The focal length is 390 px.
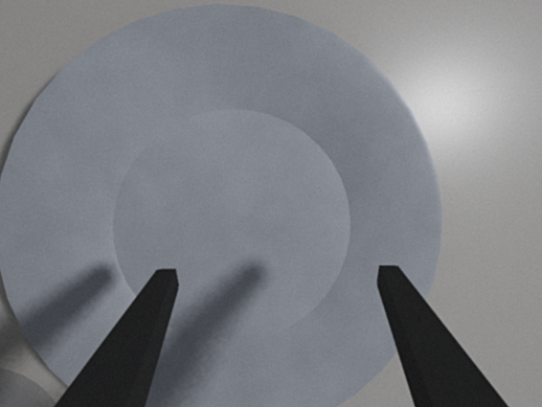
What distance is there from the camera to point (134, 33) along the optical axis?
0.536ft

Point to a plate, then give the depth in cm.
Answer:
[226,200], 18.8 cm

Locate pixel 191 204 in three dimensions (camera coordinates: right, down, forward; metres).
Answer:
(-0.038, 0.000, 0.186)

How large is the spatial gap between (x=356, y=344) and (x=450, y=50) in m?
0.16

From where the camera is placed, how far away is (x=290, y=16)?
17.0 cm

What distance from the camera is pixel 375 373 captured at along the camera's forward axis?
0.20 meters

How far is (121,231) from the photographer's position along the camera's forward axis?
0.18 metres

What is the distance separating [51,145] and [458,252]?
20.8cm

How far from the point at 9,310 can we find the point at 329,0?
213 mm

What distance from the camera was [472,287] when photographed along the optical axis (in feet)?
0.70

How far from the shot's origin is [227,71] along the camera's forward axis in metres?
0.17

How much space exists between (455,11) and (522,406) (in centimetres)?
22.8

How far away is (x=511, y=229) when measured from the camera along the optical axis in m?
0.21

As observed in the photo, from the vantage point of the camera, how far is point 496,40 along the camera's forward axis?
0.20 metres

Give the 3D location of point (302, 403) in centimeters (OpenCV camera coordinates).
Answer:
(1.5, 9.9, 19.3)

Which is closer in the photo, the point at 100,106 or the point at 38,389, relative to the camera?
the point at 100,106

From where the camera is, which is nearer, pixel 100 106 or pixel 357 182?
pixel 100 106
